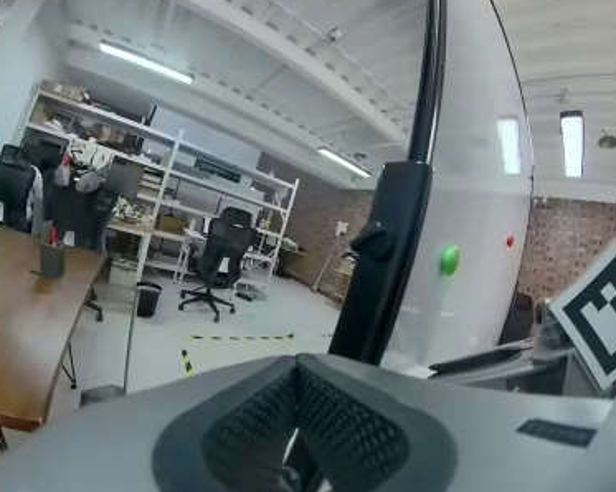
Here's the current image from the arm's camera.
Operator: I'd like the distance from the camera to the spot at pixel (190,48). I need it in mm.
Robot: about 2830 mm
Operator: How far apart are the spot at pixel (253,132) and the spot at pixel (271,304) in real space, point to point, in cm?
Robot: about 340.9 cm
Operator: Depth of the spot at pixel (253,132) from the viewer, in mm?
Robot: about 4690 mm
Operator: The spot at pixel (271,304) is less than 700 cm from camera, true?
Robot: yes
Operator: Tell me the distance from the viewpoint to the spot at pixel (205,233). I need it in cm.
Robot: about 345.6 cm
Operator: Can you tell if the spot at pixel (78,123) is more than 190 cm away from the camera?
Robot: yes
